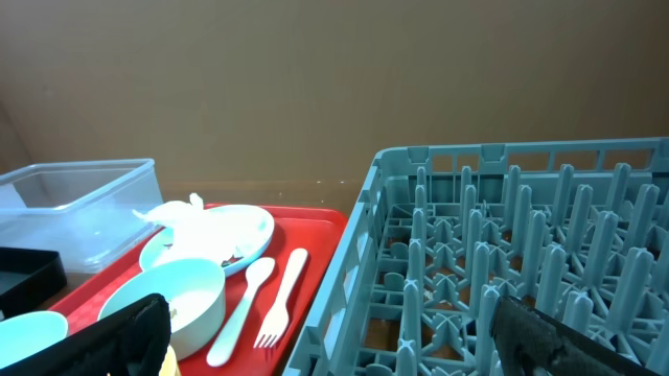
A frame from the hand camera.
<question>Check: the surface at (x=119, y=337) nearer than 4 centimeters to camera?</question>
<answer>no</answer>
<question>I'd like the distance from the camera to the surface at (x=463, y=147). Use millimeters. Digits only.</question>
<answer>445</answer>
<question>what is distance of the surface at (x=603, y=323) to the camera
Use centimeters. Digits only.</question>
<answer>27.6</answer>
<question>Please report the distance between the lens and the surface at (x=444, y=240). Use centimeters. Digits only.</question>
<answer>40.4</answer>
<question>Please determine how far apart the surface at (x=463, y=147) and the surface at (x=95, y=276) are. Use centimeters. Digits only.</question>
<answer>50.9</answer>
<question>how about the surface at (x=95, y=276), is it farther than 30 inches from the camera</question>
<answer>no</answer>
